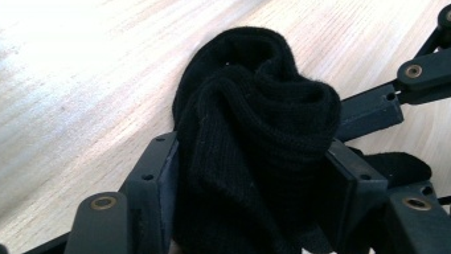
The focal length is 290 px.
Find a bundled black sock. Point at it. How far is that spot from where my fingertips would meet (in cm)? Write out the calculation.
Where the fingertips would meet: at (249, 161), depth ≈ 11.2 cm
Bundled black sock: at (255, 114), depth ≈ 8.0 cm
Forward = object depth − fingertip depth = 8.0 − 11.2 = -3.2 cm
Right of the fingertips ≈ -0.1 cm
Down from the fingertips ≈ -1.4 cm
Straight-line distance = √(forward² + right² + down²) = √((-3.2)² + (-0.1)² + (-1.4)²) = 3.5 cm
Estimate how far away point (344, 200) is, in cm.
6.8
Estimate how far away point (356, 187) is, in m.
0.065
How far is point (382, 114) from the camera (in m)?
0.108
